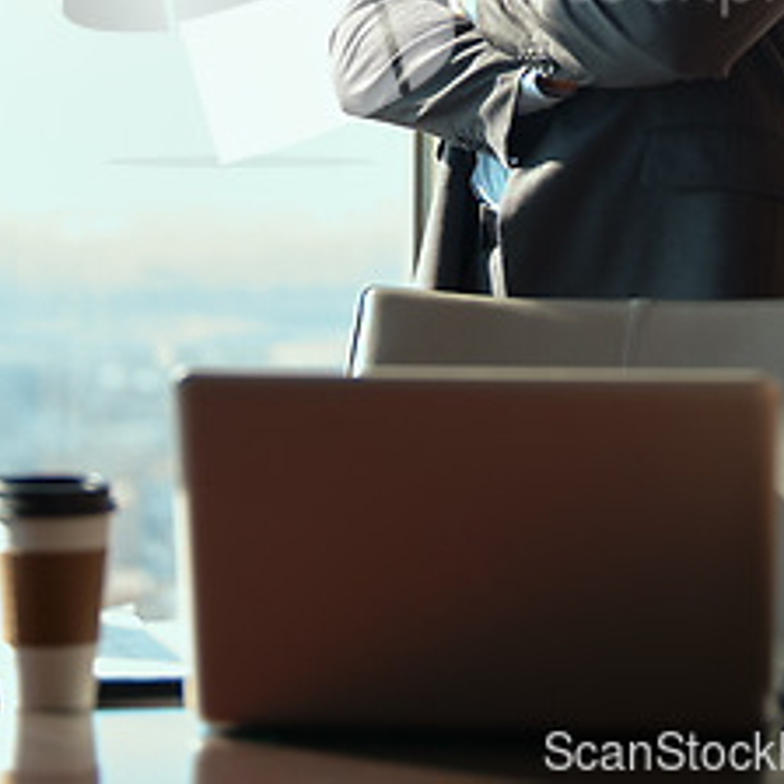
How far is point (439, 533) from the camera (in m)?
2.473
